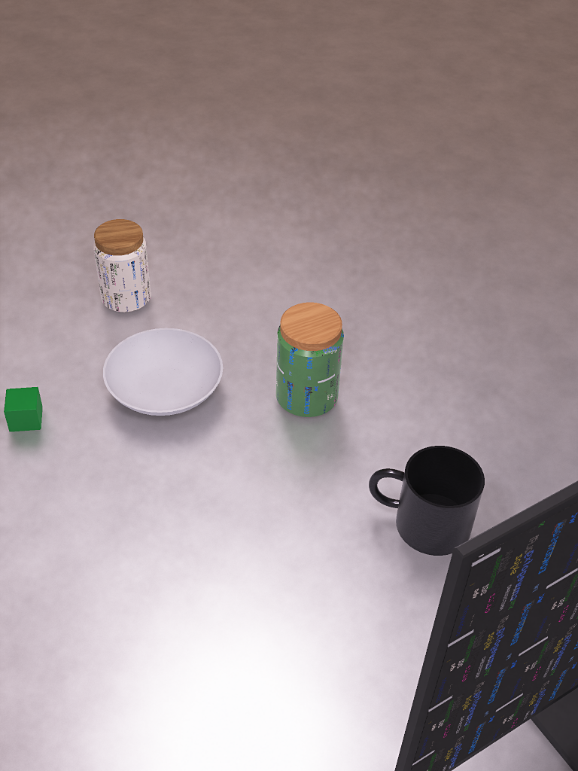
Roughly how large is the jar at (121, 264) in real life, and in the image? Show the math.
Physical size ≈ 12.6 cm
Edge pixels: (116, 219), (127, 311)
Size in the image = √((127 − 116)² + (311 − 219)²) = 93 px
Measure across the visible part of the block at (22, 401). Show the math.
Physical size ≈ 5.1 cm
Edge pixels: (21, 387), (24, 429)
Size in the image = √((24 − 21)² + (429 − 387)²) = 42 px
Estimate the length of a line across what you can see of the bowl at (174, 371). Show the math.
Physical size ≈ 14.9 cm
Edge pixels: (103, 371), (222, 371)
Size in the image = 222 − 103 = 119 px
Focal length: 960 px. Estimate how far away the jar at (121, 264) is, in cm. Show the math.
Distance = focal length × physical size / size in the image = 960 × 12.6 / 93 = 130.1 cm
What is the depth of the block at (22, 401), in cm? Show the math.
Distance = focal length × physical size / size in the image = 960 × 5.1 / 42 = 116.6 cm
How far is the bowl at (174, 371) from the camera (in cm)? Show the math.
Distance = focal length × physical size / size in the image = 960 × 14.9 / 119 = 120.2 cm
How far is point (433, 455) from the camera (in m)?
1.06
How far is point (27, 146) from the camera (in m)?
1.60
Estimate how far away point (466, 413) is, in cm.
120.7
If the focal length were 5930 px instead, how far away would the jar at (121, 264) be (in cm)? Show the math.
Distance = focal length × physical size / size in the image = 5930 × 12.6 / 93 = 803.4 cm
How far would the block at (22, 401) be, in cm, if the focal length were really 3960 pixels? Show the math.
Distance = focal length × physical size / size in the image = 3960 × 5.1 / 42 = 480.9 cm
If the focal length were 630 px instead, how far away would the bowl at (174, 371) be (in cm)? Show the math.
Distance = focal length × physical size / size in the image = 630 × 14.9 / 119 = 78.9 cm
